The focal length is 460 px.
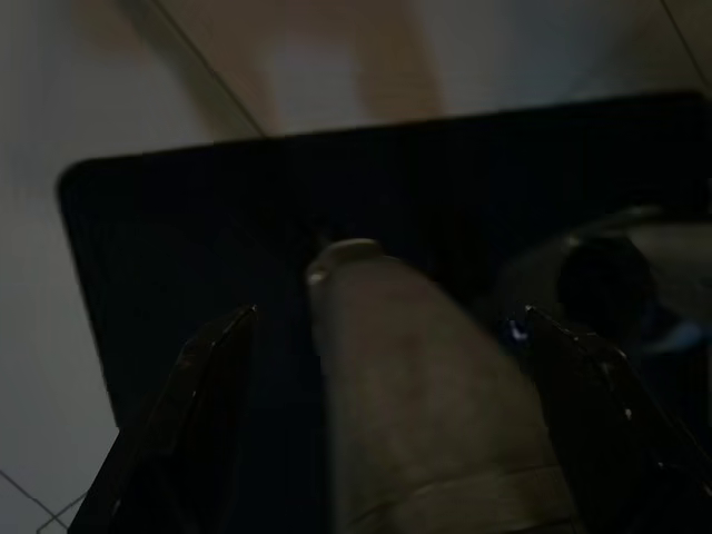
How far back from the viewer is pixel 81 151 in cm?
55.1

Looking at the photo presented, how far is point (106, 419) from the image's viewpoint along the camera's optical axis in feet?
1.866

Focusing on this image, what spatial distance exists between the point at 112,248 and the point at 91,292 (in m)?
0.060

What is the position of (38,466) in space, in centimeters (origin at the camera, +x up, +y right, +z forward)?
(-25.5, -40.6, 56.2)

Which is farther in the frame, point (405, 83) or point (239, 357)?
point (405, 83)

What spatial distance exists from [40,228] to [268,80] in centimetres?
33.9

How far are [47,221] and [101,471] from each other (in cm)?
60.2

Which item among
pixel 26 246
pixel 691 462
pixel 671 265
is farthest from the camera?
pixel 26 246

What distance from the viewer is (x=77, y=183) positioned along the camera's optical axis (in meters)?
0.549

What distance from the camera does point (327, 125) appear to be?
59.5 cm

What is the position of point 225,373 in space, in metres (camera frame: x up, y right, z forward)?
(-0.021, -0.026, 0.086)

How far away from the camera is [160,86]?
1.855ft

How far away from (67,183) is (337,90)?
35.9 centimetres

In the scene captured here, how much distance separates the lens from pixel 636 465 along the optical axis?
0.069m

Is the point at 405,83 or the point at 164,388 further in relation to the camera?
the point at 405,83

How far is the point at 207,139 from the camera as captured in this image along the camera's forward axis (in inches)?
22.59

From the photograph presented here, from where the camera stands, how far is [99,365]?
56.3 cm

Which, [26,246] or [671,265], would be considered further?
[26,246]

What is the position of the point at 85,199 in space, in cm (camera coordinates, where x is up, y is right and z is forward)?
(8.1, -33.9, 55.1)

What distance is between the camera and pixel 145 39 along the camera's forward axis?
0.558 meters

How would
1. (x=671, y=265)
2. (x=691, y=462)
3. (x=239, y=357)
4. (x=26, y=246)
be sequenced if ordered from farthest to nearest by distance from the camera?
(x=26, y=246) → (x=671, y=265) → (x=239, y=357) → (x=691, y=462)

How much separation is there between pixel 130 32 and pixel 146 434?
0.633 meters

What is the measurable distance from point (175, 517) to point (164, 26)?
635 mm
